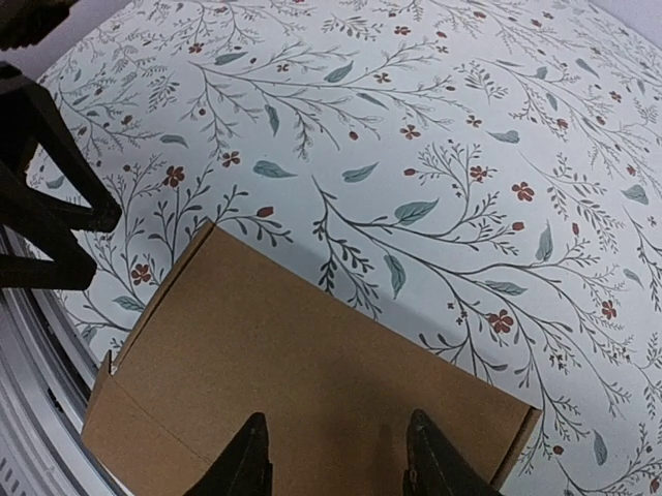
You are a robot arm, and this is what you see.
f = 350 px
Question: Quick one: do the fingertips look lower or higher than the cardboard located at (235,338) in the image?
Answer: Lower.

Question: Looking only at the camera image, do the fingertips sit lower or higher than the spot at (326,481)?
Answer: Higher.

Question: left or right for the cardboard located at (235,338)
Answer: Left.

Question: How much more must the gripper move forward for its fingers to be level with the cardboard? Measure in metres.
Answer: 0.05 metres.

